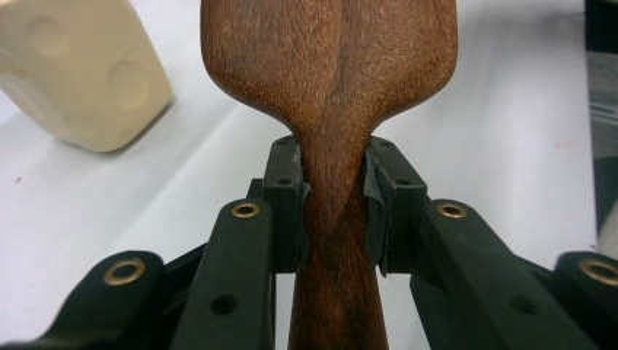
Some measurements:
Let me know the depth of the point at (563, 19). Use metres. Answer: 0.303 m
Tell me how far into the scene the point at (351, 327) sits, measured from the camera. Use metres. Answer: 0.079 m
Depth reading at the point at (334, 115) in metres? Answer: 0.085 m
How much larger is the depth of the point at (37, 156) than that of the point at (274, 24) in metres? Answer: 0.159 m
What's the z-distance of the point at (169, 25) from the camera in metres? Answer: 0.353 m
